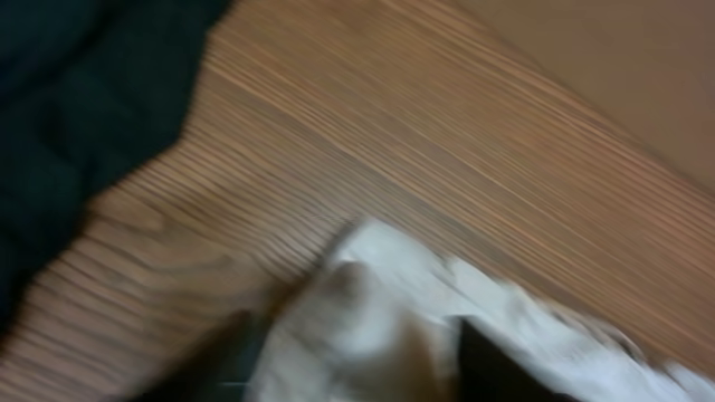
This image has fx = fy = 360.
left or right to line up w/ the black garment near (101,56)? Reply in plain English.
Relative to the end effector, the black garment near (101,56) falls on the left.
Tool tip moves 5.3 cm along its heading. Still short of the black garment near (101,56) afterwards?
Yes
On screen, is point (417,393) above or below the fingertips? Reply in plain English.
In the shot, point (417,393) is below the fingertips.
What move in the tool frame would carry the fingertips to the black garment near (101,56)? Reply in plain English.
In the end effector's own frame, reaching the black garment near (101,56) takes a move of 12.8 cm left, 5.9 cm up and 12.2 cm forward.
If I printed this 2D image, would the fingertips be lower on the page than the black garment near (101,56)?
Yes.
